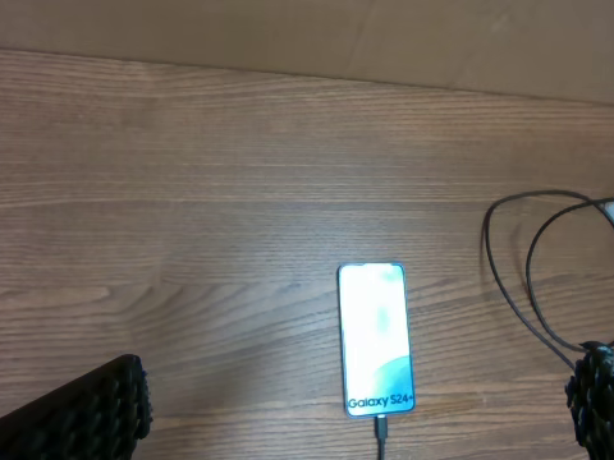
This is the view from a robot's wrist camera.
Input: Quick sanity check: is the phone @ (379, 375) closer than 20 cm to the end effector tips? Return a boolean.
Output: false
